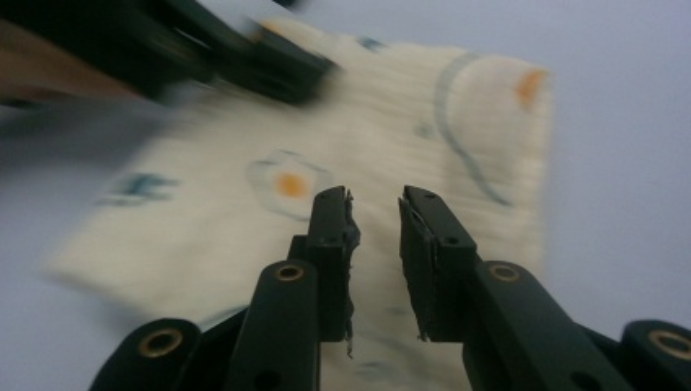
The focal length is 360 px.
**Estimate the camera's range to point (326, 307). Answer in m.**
0.073 m.

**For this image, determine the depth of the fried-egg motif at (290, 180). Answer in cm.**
11.9 cm.

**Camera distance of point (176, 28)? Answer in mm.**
126 mm.

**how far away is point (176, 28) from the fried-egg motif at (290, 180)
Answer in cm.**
6.9 cm.

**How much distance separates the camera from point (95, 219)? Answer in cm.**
11.2 cm.

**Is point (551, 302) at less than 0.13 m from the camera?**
Yes.

